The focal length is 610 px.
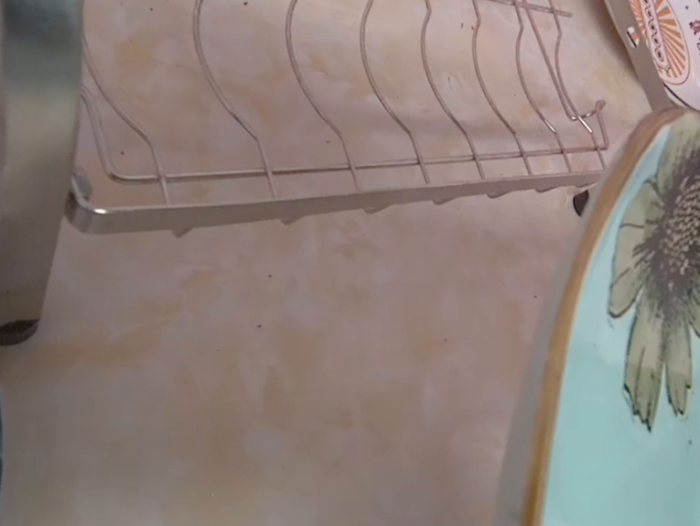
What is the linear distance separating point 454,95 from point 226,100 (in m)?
0.135

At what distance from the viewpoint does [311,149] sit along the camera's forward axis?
0.294 metres

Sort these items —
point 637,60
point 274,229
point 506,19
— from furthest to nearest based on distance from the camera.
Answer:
point 506,19
point 637,60
point 274,229

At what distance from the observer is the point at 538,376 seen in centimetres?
8.9

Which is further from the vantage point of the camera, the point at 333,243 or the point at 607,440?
the point at 333,243

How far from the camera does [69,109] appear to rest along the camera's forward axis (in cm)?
12.3

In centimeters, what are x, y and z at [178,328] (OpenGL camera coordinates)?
(-5.7, -2.2, -24.0)

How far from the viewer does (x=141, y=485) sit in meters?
0.218

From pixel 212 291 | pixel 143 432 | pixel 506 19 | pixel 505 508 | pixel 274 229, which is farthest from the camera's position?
pixel 506 19

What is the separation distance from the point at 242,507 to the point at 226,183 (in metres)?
0.117

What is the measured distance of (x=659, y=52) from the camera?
20.37 inches

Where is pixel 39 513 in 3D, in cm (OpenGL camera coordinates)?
(-8.6, -6.9, -20.4)

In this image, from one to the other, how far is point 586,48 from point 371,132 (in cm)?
24.1

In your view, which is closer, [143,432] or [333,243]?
[143,432]

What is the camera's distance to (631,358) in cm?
14.2

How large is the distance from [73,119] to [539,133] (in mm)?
315

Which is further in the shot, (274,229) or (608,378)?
(274,229)

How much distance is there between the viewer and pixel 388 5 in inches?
13.82

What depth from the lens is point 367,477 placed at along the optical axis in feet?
0.829

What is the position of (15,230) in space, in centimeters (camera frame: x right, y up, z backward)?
(-6.9, 0.6, -15.4)

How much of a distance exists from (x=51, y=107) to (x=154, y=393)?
12.7 cm

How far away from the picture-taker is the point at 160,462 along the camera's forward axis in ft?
0.730
